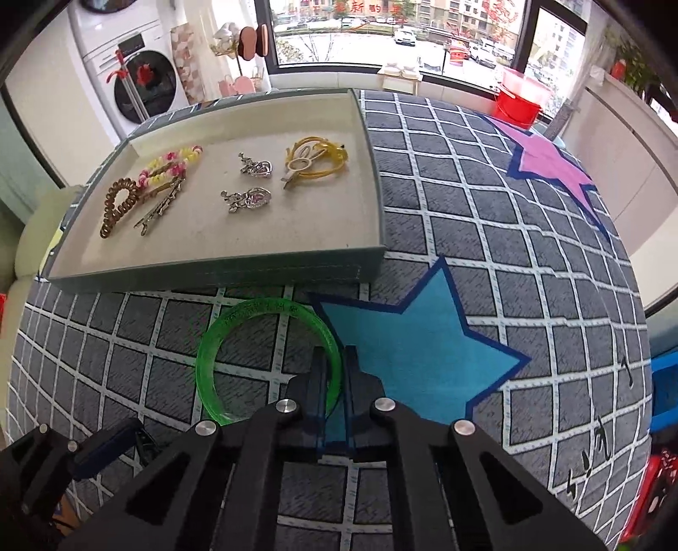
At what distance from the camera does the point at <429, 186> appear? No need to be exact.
19 centimeters from the camera.
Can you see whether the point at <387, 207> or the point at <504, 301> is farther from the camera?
That would be the point at <387, 207>.
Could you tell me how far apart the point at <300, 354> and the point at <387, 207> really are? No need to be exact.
Around 12 centimeters.
